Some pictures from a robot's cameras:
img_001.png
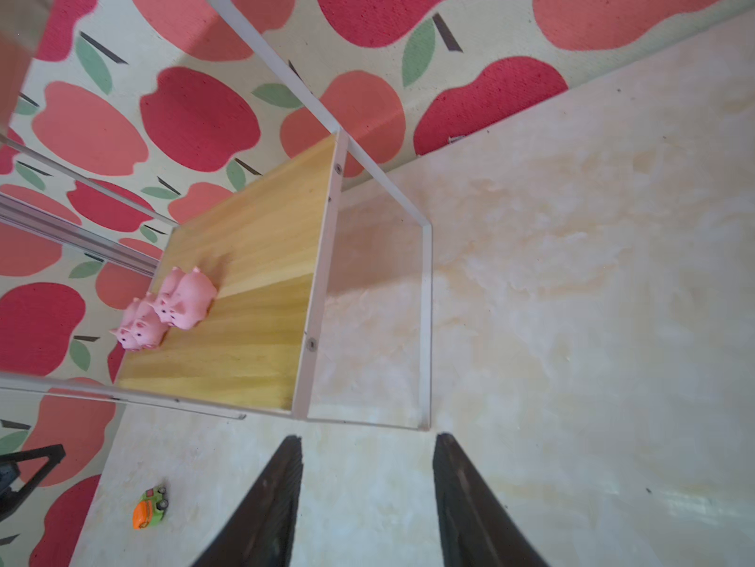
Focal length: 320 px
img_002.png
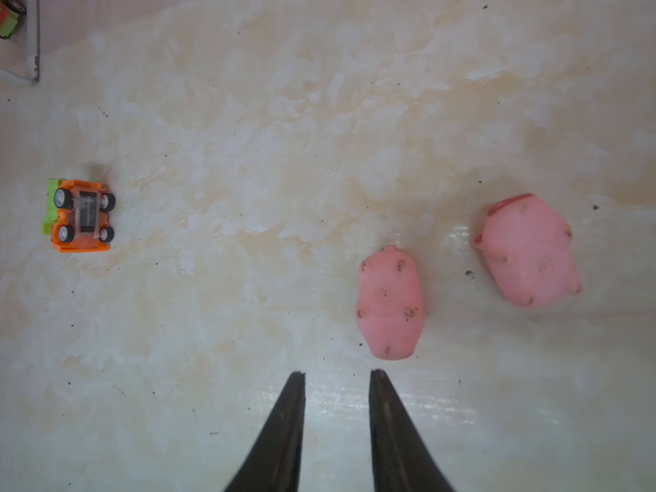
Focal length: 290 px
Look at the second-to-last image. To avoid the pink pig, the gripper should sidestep right.
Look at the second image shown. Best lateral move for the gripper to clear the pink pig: left.
